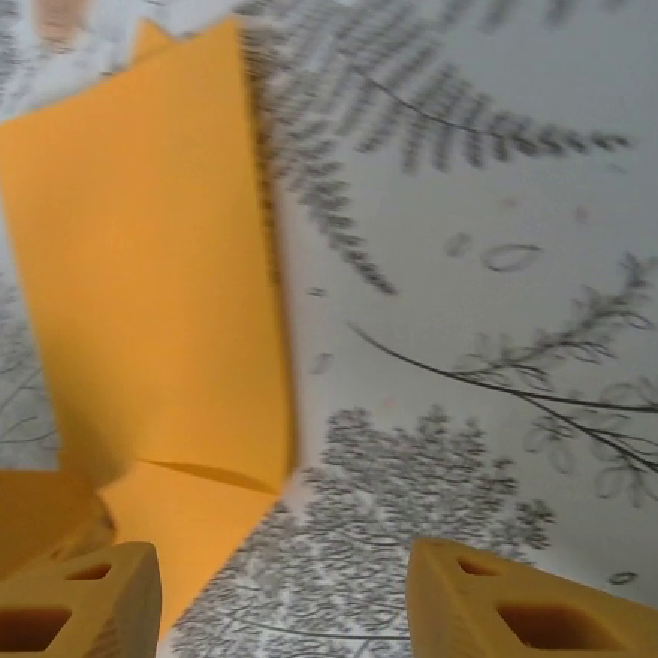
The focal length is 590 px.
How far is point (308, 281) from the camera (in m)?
0.122
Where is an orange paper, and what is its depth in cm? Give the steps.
Position in the image: (138, 223)
Edge pixels: (112, 78), (195, 594)
Size in the image = √((195 − 112)² + (594 − 78)²) = 523 px
Real size ≈ 13.7 cm
Depth = focal length × real size ÷ size in the image = 590 × 13.7 ÷ 523 = 15.5 cm
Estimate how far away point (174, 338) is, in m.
0.148
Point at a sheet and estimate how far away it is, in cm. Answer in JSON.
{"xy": [513, 183], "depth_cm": 9.4}
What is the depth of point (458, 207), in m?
0.100
